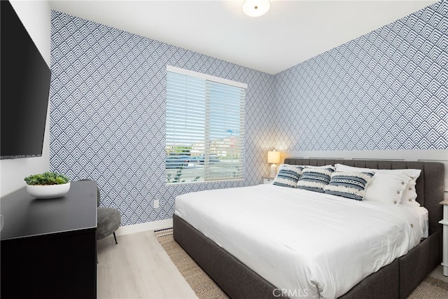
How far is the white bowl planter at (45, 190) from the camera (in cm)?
140.2
